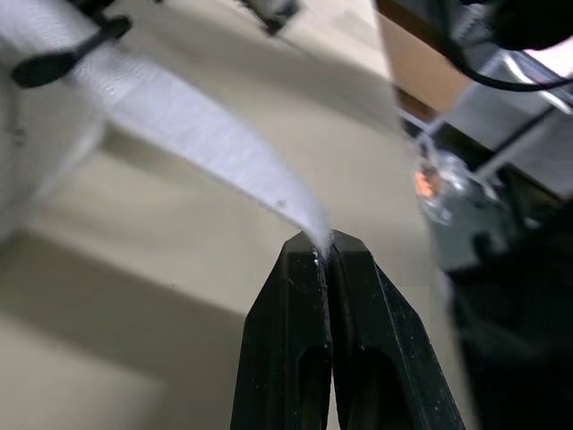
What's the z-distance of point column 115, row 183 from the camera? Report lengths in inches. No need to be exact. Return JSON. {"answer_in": 5}
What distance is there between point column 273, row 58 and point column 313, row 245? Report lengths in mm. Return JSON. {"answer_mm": 182}
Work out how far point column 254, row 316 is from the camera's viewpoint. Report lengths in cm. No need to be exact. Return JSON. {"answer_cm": 7}
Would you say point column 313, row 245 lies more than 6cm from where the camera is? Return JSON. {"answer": true}
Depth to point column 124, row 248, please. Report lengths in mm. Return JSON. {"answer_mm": 108}
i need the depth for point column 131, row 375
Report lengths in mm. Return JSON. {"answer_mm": 89}
